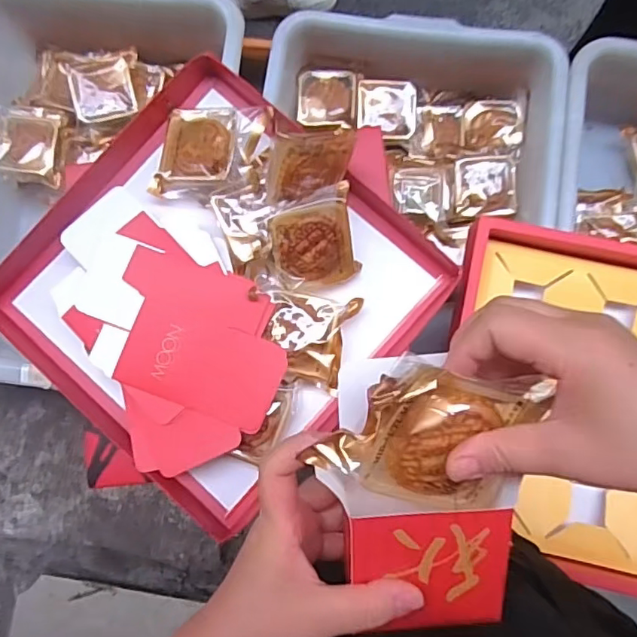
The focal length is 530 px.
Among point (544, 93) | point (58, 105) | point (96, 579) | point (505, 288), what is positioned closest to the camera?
point (505, 288)

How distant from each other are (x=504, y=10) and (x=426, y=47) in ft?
3.17

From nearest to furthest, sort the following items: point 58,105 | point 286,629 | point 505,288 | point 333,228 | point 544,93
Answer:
point 286,629, point 333,228, point 505,288, point 544,93, point 58,105

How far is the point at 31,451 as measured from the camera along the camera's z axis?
121.6cm

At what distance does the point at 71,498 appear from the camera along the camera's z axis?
1.19 meters

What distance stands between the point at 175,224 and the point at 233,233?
0.06 meters

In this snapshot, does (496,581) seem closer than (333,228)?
Yes

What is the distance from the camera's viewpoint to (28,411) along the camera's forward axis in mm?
1226

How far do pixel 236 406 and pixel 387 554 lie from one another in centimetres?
26.2

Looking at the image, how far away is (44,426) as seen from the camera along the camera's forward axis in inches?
48.17

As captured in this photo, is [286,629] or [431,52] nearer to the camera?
[286,629]

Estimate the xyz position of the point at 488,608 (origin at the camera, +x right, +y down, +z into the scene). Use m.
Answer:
(0.097, 0.165, 0.301)

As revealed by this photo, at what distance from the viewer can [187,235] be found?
21.18 inches

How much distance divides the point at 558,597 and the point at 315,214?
0.36m

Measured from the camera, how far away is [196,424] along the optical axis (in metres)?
0.52

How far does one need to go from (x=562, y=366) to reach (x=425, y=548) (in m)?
0.13

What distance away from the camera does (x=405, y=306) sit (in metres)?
0.54

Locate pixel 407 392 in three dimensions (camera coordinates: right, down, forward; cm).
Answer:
(4.2, 3.5, 25.0)

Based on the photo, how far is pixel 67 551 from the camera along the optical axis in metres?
1.12

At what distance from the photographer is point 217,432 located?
516 mm

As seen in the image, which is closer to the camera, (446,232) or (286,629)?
(286,629)

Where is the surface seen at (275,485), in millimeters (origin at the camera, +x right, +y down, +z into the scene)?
(-23, 91, 288)

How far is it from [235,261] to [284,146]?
0.13 m
